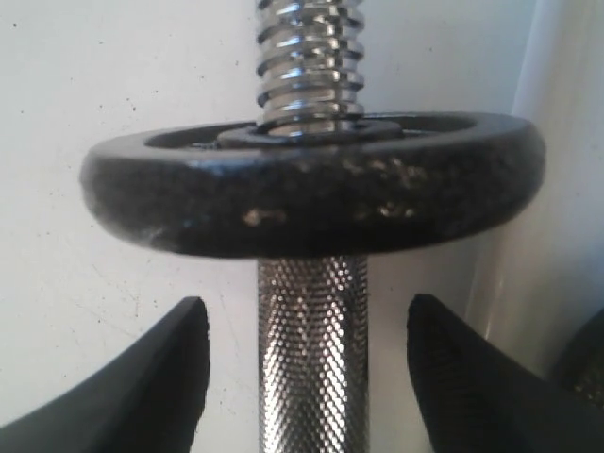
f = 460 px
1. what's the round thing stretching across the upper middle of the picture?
a black weight plate
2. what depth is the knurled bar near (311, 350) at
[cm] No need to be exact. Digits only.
9
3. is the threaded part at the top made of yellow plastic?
no, it's shiny silver metal
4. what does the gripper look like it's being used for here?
probably reaching for a dumbbell handle
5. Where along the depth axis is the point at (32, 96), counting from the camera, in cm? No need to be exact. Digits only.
18
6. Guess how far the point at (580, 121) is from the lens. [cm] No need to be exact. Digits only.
12
